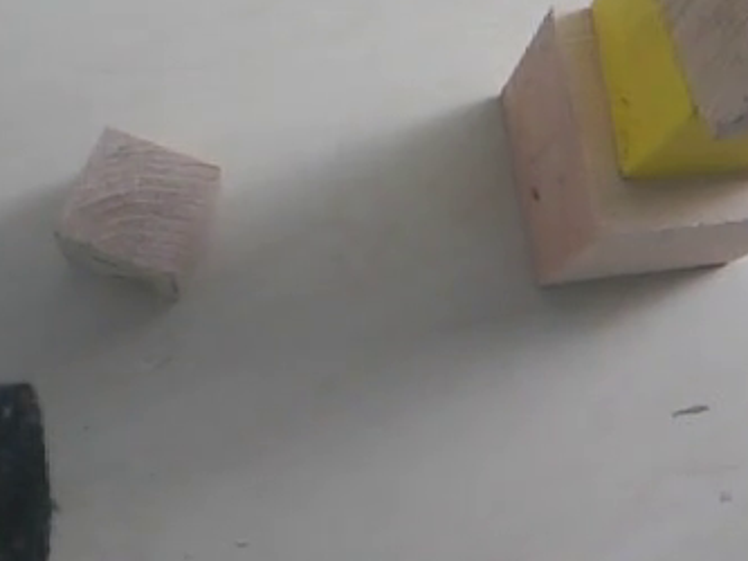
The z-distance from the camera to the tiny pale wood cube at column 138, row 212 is 34.6cm.
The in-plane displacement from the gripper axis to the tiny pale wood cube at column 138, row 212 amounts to 11.0cm left and 5.9cm down.
